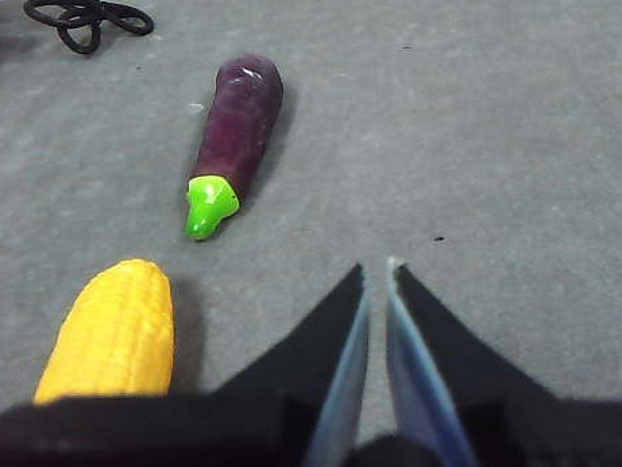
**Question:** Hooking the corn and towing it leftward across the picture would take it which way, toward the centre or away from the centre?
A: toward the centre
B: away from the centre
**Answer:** B

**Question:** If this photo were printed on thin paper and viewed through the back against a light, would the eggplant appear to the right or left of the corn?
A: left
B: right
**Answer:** A

